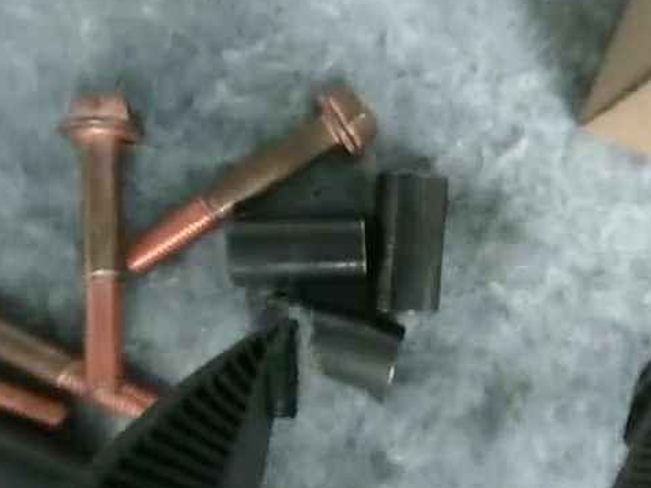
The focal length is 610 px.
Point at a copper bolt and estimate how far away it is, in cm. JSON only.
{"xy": [97, 126], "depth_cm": 15.3}
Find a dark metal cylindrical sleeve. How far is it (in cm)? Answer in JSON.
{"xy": [411, 198], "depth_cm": 14.5}
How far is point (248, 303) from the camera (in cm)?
15.9
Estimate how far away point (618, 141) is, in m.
0.153
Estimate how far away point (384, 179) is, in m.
0.148
